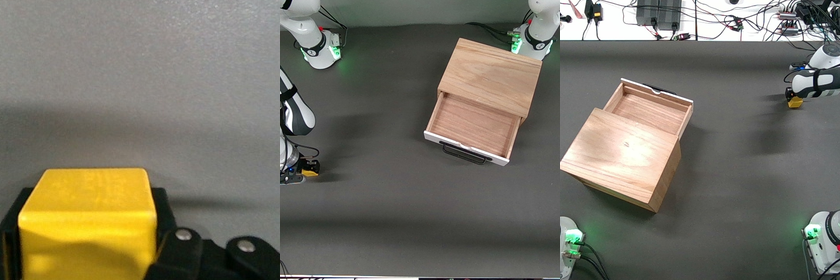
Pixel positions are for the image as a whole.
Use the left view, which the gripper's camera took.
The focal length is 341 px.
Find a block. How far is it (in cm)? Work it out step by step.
Location: (88, 224)
Opposite edges: (19, 233), (156, 233)
Size in pixels = 156 - 19 = 137 px
Physical size ≈ 4.8 cm
Depth = focal length * physical size / size in pixels = 341 * 4.8 / 137 = 11.9 cm
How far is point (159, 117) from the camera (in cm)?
16.3
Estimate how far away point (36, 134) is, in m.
0.16
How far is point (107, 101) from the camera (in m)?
0.16
